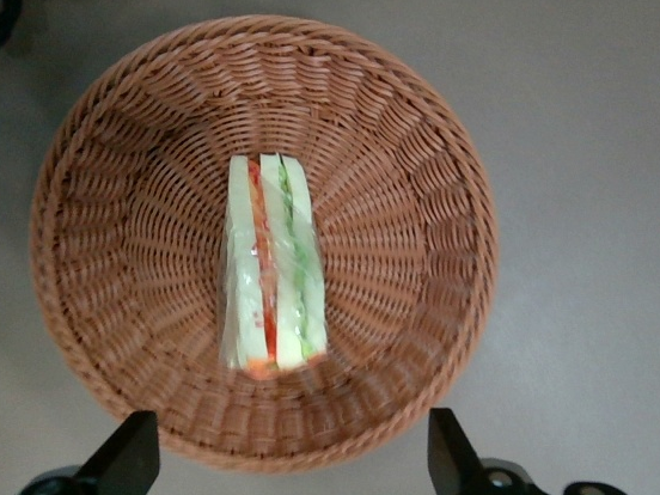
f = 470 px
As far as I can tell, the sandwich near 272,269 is 254 mm from the camera.
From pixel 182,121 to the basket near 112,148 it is 48 mm.
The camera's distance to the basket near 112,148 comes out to 306 mm.
